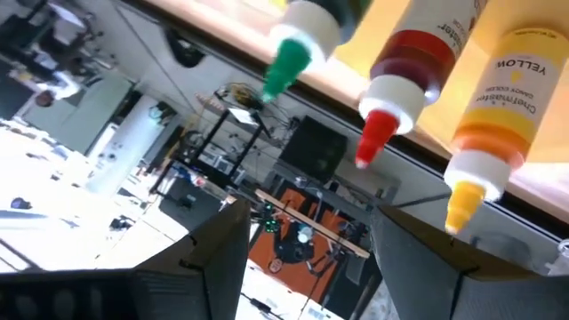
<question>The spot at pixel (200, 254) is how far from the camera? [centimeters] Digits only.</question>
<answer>6.3</answer>
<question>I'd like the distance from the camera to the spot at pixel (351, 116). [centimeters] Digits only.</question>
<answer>34.9</answer>
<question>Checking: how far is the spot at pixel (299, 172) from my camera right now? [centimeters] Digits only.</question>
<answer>252.9</answer>
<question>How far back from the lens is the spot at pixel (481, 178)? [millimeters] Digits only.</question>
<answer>138</answer>
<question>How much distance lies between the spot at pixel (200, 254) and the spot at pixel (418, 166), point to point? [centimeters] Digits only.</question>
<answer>33.1</answer>
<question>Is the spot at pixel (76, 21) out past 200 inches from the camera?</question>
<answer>no</answer>
